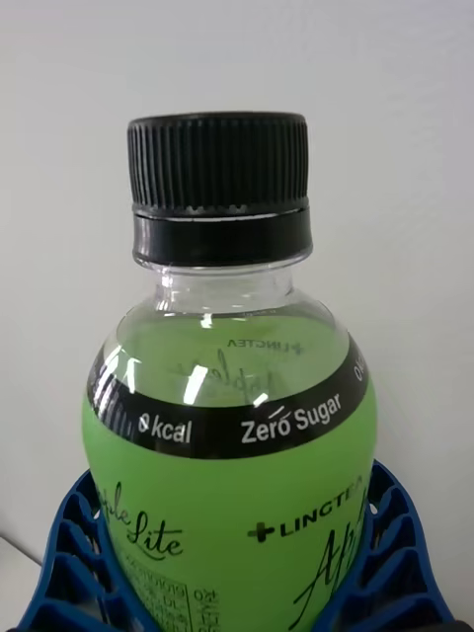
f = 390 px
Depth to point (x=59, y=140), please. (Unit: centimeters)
30.2cm
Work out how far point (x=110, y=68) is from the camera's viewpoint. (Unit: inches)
10.5in
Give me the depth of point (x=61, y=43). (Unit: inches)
10.9in
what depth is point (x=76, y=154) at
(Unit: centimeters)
29.9cm
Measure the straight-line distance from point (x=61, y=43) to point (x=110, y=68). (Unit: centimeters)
4.6cm
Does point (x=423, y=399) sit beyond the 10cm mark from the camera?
yes
